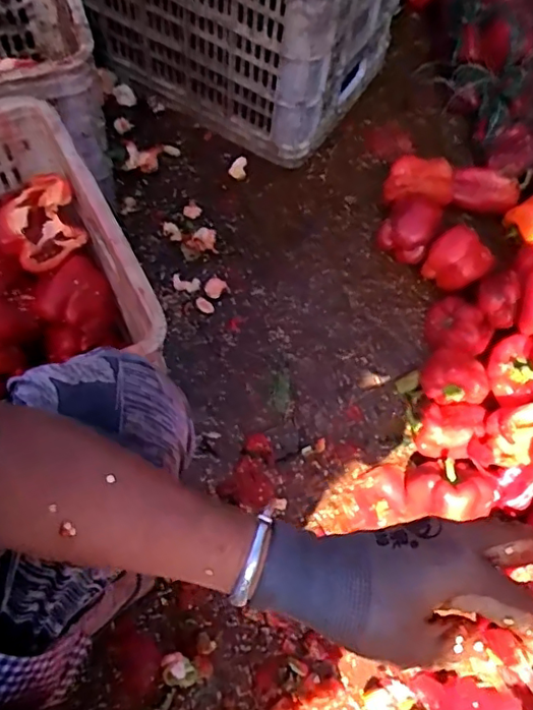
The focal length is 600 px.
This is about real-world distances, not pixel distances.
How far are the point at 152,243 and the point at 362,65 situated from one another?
0.49m

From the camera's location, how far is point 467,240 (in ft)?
3.02

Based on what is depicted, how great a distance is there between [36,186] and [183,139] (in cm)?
42.1

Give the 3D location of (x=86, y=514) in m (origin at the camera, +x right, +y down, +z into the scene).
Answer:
(-0.093, 0.082, 0.297)

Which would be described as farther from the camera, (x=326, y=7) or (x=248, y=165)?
(x=248, y=165)

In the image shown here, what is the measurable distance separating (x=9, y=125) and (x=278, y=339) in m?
0.44

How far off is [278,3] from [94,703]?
91.9 cm

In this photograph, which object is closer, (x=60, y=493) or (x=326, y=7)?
(x=60, y=493)

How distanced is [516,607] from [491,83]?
98.0 centimetres

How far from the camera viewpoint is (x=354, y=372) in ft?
2.92

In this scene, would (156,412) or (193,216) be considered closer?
(156,412)

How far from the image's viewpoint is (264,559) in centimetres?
30.3

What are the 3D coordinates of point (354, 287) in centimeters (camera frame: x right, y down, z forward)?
(13.8, -10.3, 97.0)

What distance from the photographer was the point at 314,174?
105.9 cm

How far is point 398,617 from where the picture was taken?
290 millimetres

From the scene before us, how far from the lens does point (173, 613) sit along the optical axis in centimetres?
71.2

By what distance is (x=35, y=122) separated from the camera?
2.255 feet

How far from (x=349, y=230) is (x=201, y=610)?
64.0 cm

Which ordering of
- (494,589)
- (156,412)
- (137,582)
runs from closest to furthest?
(494,589)
(156,412)
(137,582)

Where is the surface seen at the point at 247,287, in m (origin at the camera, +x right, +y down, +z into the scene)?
(-0.031, -0.102, 0.944)

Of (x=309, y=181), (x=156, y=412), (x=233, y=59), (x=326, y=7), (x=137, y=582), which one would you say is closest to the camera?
(x=156, y=412)

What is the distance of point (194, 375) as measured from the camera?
0.86m

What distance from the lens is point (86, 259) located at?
72.5 centimetres
